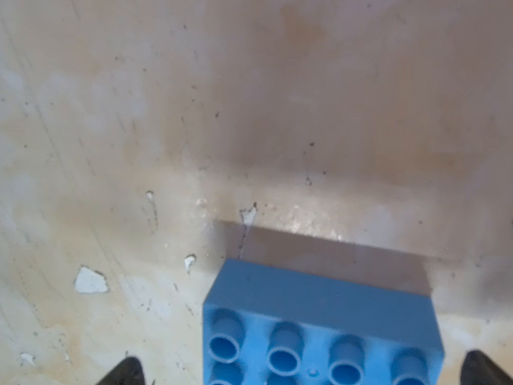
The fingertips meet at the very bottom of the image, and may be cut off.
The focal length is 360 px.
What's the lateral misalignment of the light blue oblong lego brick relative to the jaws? Right 0.5 cm.
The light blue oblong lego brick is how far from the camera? 9.6 cm.
